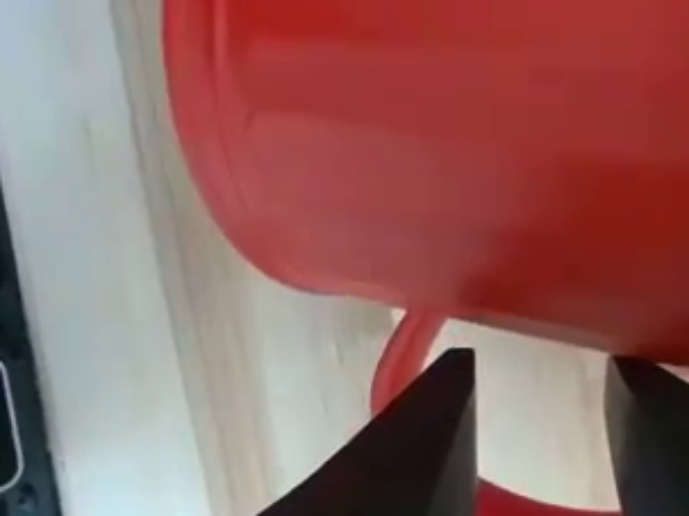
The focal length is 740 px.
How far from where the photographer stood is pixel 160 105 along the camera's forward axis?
0.219m

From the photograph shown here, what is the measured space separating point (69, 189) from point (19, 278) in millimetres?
40

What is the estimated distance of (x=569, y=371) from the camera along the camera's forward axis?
0.505ft

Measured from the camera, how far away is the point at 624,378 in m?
0.094

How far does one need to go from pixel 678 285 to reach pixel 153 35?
0.175 meters

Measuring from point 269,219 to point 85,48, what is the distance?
6.01 inches

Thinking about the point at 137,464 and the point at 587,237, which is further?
the point at 137,464

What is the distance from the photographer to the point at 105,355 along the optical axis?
0.803ft

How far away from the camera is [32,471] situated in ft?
0.865

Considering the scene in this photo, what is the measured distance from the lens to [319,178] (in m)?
0.100

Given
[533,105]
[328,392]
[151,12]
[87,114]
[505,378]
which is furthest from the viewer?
[87,114]

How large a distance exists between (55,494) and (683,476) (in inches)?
9.44

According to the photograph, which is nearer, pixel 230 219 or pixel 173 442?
pixel 230 219

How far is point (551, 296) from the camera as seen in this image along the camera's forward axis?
0.093 m

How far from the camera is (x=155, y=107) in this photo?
22.0 centimetres

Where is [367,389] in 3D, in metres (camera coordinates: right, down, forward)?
(0.006, 0.033, 0.187)

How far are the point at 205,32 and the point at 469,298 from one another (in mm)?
49

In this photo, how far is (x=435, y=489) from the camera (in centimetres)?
6.5

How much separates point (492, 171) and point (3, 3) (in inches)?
8.60

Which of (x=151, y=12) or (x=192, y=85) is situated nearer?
(x=192, y=85)

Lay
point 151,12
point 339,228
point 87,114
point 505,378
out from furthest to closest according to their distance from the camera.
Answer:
point 87,114
point 151,12
point 505,378
point 339,228

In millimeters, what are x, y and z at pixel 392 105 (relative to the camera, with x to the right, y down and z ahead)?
(6, -18, 90)

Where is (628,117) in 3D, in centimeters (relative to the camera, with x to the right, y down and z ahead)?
(3.1, -1.6, 7.7)
